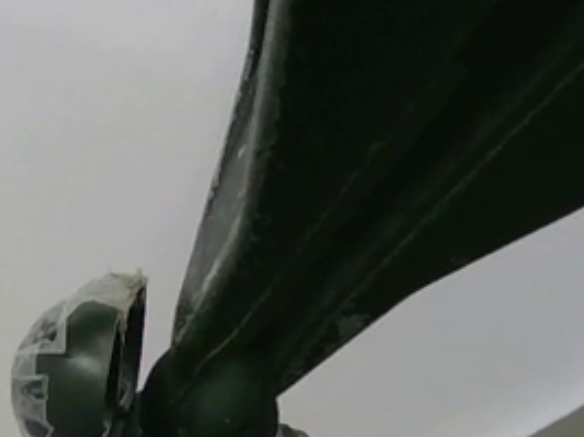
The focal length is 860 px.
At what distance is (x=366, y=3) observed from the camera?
6.9 centimetres

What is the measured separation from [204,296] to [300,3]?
0.041 meters

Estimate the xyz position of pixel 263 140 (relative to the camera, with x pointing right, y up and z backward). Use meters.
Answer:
(-0.003, 0.007, -0.080)

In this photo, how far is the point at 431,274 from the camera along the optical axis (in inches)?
3.69

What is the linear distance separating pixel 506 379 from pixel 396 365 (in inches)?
4.30

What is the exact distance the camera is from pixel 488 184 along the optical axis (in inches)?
3.29

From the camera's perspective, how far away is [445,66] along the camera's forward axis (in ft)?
0.242

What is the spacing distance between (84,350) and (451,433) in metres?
0.718

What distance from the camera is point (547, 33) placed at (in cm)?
7.4

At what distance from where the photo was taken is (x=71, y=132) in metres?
0.676

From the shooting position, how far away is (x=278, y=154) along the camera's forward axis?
0.264 feet

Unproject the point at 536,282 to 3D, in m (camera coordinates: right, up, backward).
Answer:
(0.221, -0.061, -0.805)

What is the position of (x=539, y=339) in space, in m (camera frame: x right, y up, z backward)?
(0.225, -0.113, -0.804)

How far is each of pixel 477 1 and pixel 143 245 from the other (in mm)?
638

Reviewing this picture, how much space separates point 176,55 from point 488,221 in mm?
642

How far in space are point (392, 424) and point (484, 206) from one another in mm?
697

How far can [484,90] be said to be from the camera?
0.078 metres

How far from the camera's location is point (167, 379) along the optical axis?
0.108 m
